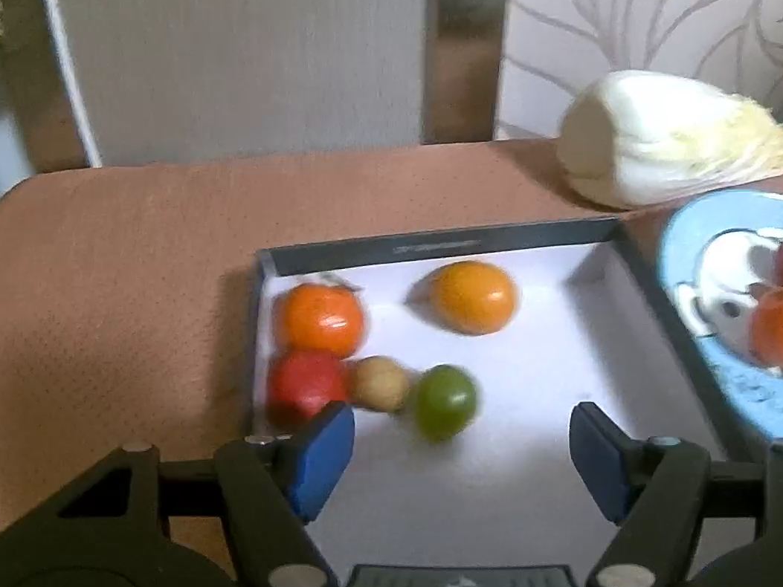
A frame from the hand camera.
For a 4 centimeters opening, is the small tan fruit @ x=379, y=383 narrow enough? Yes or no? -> yes
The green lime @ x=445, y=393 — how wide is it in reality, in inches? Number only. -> 0.9
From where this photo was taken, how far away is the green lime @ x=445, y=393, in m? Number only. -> 0.200
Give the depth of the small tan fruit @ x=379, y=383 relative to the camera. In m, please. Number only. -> 0.206
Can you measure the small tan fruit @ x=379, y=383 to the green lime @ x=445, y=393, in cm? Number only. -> 2.6
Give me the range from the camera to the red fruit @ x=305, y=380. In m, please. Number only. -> 0.194
